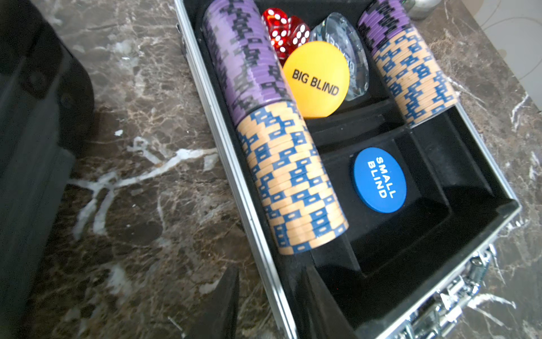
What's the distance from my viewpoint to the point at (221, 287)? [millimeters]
Roughly 78 millimeters.
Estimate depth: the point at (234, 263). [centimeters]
Roughly 11.2 centimeters.
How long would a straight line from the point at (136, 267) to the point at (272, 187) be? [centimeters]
My estimate is 8.2 centimeters.
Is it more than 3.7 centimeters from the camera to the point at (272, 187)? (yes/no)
Yes
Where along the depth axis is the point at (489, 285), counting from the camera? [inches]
It's 6.3 inches away.
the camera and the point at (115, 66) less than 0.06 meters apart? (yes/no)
No
